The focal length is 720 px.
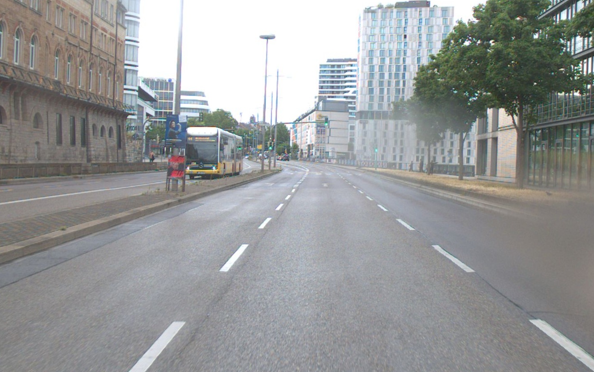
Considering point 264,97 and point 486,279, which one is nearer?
point 486,279

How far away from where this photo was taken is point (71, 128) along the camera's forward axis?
60.4m

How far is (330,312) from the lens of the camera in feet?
24.4

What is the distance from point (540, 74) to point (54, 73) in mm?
38071

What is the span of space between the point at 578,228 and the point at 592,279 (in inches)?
237

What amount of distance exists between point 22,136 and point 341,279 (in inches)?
1715

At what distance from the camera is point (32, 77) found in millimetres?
50981

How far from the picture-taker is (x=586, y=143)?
43144mm

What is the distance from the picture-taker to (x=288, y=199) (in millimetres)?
29691

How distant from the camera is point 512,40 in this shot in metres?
32.9

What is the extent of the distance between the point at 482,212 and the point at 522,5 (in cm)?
1412

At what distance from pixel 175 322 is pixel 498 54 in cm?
2815

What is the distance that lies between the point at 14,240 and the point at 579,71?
31.5m

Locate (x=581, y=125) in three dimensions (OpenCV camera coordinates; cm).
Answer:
(1688, -341, 4188)

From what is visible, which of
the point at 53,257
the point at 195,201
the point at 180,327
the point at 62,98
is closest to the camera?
the point at 180,327

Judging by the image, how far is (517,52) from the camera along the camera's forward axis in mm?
32766

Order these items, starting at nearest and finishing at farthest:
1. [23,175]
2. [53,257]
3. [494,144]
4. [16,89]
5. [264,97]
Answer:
[53,257] → [23,175] → [16,89] → [494,144] → [264,97]

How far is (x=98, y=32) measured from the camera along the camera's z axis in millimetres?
67086

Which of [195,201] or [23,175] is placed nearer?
[195,201]

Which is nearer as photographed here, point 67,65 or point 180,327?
point 180,327

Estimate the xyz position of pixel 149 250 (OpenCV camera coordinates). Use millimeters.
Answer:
(-2455, 1023, 12295)

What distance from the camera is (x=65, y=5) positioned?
58109 millimetres

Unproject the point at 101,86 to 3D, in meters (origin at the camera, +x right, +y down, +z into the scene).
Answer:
(-18.60, -9.02, 69.69)
